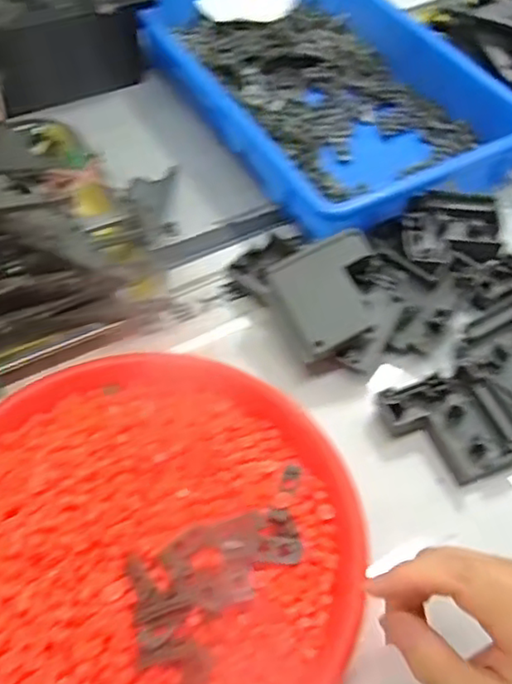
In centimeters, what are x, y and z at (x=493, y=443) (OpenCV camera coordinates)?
(16.0, 6.9, 42.4)

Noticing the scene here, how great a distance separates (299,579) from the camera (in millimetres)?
357

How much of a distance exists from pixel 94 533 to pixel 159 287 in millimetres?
203

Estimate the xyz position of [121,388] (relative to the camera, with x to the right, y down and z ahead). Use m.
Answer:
(-0.090, 0.031, 0.426)

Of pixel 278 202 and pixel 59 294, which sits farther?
pixel 278 202

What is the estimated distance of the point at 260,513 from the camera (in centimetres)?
36.8

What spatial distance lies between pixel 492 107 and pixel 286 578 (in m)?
0.475

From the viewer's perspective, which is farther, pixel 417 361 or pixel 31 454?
pixel 417 361

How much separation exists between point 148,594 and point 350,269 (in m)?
0.254

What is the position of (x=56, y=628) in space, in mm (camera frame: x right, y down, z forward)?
(-103, 149, 327)

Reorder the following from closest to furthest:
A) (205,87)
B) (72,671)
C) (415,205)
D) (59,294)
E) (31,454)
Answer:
(72,671) → (31,454) → (59,294) → (415,205) → (205,87)

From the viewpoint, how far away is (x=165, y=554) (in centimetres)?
35.5

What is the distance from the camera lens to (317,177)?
57.5 cm

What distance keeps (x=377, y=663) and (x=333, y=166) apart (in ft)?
1.424

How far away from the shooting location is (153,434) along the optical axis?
1.311ft

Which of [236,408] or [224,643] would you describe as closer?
[224,643]

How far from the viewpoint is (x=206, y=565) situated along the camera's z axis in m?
0.355

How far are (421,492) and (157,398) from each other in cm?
18.3

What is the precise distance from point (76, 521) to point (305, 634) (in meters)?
0.143

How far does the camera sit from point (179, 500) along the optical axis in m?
0.374

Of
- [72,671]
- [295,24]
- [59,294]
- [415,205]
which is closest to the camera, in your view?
[72,671]

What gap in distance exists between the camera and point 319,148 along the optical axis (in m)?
0.609

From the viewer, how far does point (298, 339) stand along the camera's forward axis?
463 mm
